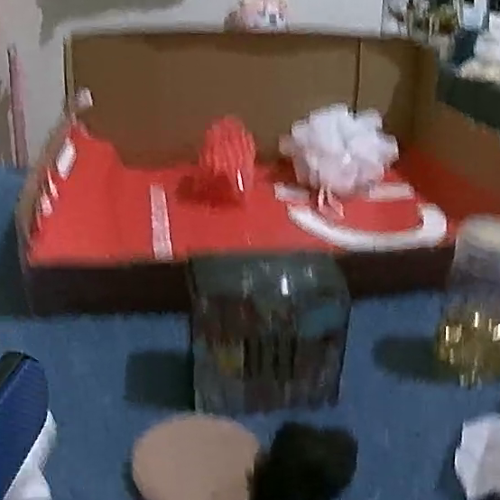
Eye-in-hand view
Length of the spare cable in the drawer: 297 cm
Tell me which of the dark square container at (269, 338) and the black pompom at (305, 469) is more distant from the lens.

Between the dark square container at (269, 338) and the black pompom at (305, 469), the greater distance from the camera belongs to the dark square container.

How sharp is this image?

It's fairly blurry, with soft edges and little fine detail.

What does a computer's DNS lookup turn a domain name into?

An IP address

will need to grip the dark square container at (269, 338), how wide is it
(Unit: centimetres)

The dark square container at (269, 338) is roughly 6.6 cm across.

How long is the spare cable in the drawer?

297 cm

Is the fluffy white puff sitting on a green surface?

No, the surface is red.

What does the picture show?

A low cardboard box with a red-lined inside holds a red puff and a white puff, with a dark boxy item, a black fluffy item and other objects on the blue surface in front.

